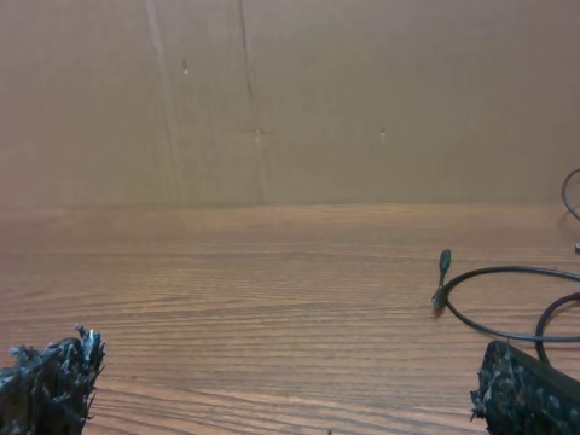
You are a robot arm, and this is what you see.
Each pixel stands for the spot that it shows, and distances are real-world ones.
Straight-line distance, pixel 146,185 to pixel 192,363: 0.422 m.
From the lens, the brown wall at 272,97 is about 0.589 m away.
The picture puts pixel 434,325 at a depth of 0.366 m.
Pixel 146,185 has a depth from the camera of 0.692 m.
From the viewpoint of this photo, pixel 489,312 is 0.374 m away.
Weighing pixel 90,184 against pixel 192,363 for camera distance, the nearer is pixel 192,363.
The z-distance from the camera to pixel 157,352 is 0.367 m.
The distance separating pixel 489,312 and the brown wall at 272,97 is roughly 0.410 m.
